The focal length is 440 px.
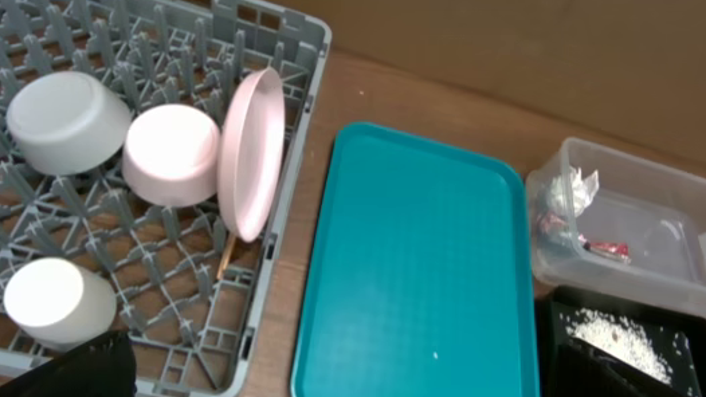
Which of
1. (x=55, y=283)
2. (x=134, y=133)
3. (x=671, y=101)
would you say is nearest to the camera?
(x=55, y=283)

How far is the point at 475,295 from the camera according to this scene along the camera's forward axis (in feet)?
1.902

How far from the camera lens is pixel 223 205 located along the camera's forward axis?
0.398 m

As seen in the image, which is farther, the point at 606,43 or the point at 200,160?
the point at 606,43

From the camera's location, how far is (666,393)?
6.9cm

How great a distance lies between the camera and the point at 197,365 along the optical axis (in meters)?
0.441

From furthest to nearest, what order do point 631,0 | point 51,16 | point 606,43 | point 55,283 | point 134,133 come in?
1. point 606,43
2. point 631,0
3. point 51,16
4. point 134,133
5. point 55,283

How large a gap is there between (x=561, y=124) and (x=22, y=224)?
817 millimetres

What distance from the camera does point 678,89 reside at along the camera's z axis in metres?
0.703

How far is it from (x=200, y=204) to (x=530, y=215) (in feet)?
1.542

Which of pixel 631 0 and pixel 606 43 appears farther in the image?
pixel 606 43

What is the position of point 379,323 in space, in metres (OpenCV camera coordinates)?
(0.031, 0.151, 0.526)

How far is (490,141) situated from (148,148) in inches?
20.42

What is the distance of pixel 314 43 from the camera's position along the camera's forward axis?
61.4 centimetres

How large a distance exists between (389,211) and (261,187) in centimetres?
19.3

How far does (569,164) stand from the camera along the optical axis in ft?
2.106

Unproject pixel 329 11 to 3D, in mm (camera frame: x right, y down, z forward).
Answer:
(-36, -284, 662)

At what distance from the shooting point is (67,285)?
0.348m

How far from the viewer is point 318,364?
0.485 m

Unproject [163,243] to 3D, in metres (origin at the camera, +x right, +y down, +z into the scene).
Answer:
(-0.213, 0.050, 0.482)

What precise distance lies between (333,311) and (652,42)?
0.596 meters

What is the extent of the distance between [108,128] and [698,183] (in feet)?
2.663

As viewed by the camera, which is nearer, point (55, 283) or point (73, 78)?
point (55, 283)
